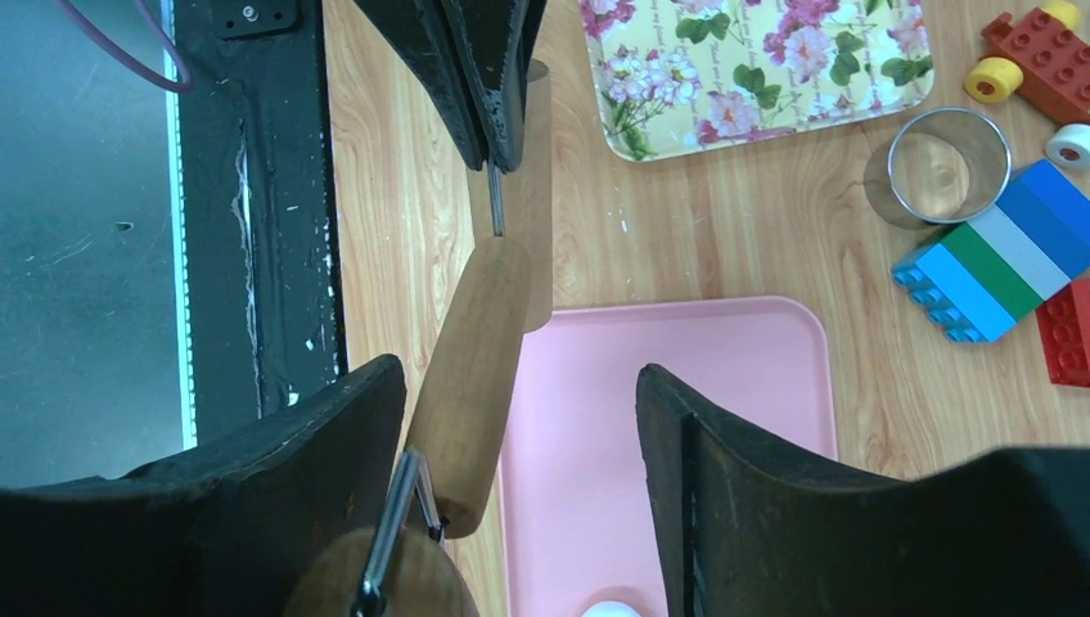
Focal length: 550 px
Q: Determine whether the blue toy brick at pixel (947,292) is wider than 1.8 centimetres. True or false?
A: True.
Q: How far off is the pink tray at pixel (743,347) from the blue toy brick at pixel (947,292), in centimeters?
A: Roughly 12.2 centimetres.
